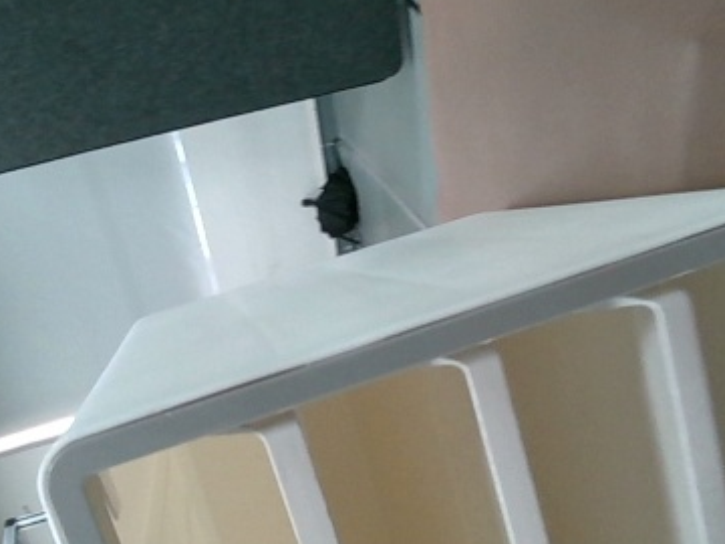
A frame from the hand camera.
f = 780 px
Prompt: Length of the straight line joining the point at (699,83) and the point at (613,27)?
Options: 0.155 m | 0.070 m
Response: 0.070 m

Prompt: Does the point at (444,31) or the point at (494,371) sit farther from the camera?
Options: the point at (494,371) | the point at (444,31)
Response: the point at (444,31)

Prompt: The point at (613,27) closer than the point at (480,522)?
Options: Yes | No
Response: No

